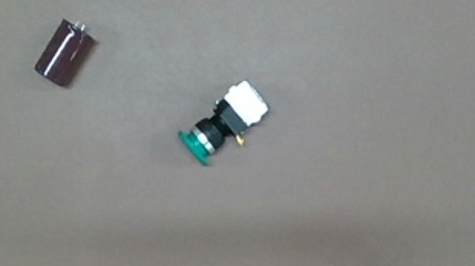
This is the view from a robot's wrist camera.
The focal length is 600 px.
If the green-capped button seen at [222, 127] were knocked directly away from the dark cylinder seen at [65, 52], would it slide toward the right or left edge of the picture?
right
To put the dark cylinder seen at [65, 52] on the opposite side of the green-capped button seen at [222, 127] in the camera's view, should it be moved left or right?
right
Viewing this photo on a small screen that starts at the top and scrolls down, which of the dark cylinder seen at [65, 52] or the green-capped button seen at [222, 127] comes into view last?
the green-capped button
